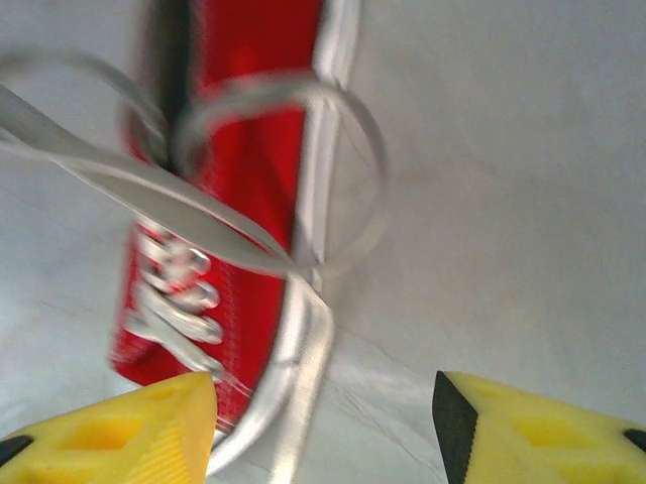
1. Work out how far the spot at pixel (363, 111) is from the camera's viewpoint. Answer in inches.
6.3 inches, roughly.
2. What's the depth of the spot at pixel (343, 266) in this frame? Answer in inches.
Close to 6.7 inches.
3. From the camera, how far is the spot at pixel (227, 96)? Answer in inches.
Maybe 4.6 inches.
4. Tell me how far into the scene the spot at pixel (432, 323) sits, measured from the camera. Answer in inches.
I'd estimate 6.1 inches.
